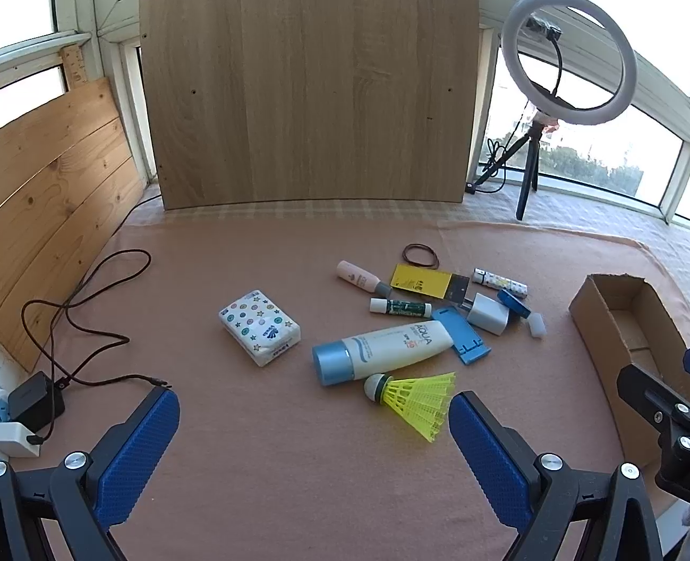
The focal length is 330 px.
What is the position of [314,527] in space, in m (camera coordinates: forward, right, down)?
(0.203, -0.019, 0.193)

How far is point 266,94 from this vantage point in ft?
1.444

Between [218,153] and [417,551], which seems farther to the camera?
[218,153]

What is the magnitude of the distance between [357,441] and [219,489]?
0.127 meters

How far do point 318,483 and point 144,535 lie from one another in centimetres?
16.3

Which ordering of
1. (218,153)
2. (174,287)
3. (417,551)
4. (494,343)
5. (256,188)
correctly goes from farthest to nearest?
(256,188), (218,153), (174,287), (494,343), (417,551)

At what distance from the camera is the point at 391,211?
1.758 ft

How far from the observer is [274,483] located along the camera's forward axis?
0.749ft

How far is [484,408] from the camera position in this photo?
9.3cm

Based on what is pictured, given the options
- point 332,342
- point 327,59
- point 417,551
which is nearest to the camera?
point 417,551

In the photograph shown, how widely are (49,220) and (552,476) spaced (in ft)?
1.767

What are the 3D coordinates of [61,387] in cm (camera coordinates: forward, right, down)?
(24.8, -31.5, 11.8)

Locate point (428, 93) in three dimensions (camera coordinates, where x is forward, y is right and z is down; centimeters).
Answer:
(45.9, 14.2, -30.3)

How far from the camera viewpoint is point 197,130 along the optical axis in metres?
0.455

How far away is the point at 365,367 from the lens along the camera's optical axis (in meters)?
0.292

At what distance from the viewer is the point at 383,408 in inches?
11.28

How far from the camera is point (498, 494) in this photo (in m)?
0.068

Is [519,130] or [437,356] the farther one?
[519,130]

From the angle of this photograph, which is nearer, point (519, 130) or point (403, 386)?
point (403, 386)

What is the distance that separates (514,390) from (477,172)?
483 mm

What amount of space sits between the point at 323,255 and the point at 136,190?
0.433 m

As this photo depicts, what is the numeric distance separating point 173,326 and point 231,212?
246 mm

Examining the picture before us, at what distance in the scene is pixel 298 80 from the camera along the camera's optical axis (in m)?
0.433
